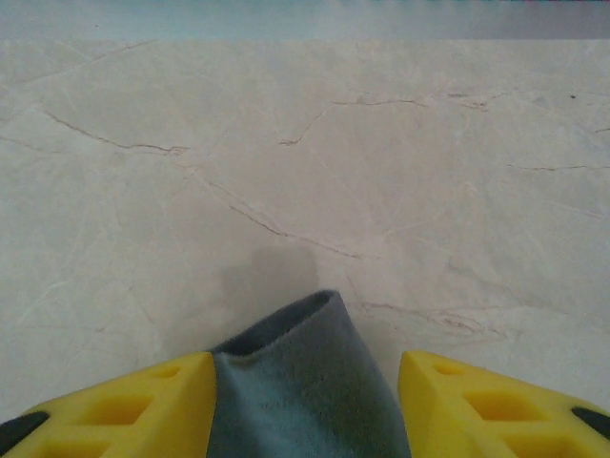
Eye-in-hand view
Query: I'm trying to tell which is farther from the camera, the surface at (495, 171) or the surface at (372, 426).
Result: surface at (495, 171)
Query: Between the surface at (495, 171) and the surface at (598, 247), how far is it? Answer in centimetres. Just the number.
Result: 4.4
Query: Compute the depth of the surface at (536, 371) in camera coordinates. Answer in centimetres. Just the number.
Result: 12.1
